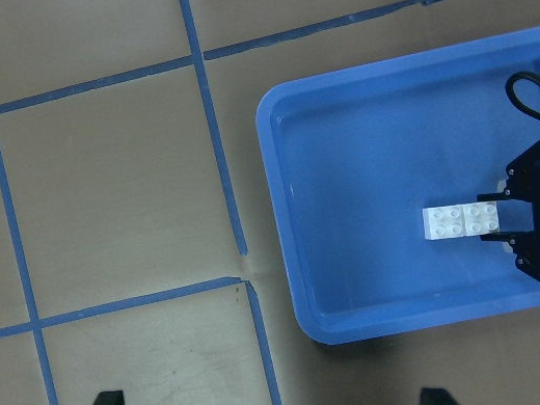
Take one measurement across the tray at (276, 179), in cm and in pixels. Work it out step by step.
Real span ~ 26.9 cm
Edges: (407, 56), (461, 321)
Span in the image = sqrt((461 - 407)**2 + (321 - 56)**2) = 270 px
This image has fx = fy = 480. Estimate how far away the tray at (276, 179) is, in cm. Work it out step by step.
Depth = focal length * real span / span in the image = 480 * 26.9 / 270 = 47.8 cm
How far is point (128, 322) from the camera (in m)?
0.52
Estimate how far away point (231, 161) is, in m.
0.52
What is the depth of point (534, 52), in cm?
48.3
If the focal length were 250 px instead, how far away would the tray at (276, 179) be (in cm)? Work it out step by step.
Depth = focal length * real span / span in the image = 250 * 26.9 / 270 = 24.9 cm
